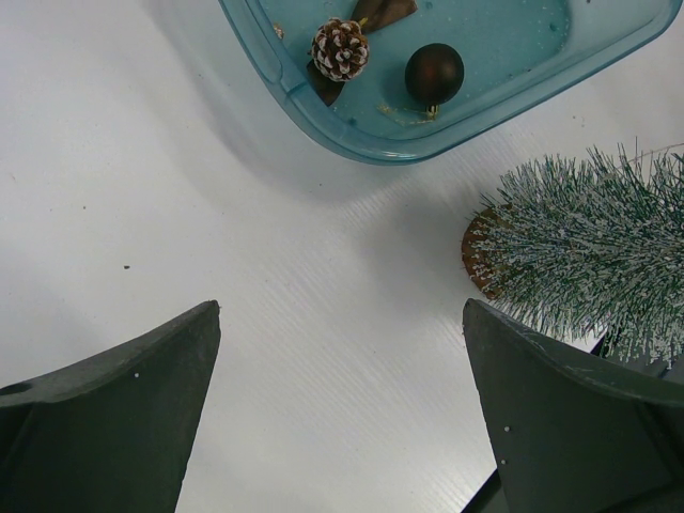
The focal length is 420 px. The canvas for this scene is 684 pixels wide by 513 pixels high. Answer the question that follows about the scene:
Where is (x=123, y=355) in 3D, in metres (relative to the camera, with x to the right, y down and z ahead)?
(-0.051, 0.022, 0.095)

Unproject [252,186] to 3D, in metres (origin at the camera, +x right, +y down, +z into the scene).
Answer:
(-0.072, -0.057, 0.324)

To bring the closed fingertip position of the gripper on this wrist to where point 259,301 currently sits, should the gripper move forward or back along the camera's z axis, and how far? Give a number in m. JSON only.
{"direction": "forward", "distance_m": 0.170}

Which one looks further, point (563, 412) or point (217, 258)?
point (217, 258)

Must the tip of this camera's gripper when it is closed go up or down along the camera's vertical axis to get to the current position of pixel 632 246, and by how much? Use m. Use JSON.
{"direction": "up", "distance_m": 0.025}

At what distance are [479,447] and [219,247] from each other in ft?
0.91

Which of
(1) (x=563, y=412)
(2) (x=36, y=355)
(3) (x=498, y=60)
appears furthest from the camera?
(3) (x=498, y=60)

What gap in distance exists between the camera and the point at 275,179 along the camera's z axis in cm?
32.9

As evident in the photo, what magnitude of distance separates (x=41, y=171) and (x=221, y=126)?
0.419ft

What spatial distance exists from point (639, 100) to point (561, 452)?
18.97 inches

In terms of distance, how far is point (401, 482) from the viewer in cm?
34.0

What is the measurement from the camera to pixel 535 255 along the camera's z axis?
28.3 centimetres

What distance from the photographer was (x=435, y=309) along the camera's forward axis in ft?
1.17

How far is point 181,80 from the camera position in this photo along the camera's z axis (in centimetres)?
31.5

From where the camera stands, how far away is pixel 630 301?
237 mm

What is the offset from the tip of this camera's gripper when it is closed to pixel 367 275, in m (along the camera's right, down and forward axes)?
(0.019, -0.005, 0.194)

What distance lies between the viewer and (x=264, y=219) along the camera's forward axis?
32.4cm

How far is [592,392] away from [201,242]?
0.28m

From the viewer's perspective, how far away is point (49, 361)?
0.28m

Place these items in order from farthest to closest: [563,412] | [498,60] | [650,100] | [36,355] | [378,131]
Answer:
[650,100]
[498,60]
[378,131]
[36,355]
[563,412]

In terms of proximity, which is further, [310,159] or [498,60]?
[498,60]

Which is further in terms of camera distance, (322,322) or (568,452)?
(322,322)

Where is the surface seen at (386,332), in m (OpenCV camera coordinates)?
(0.033, 0.060, 0.344)

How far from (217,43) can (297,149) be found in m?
0.10

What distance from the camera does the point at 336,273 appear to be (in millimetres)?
336

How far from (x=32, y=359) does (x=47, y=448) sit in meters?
0.27

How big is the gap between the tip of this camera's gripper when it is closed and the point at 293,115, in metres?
0.16
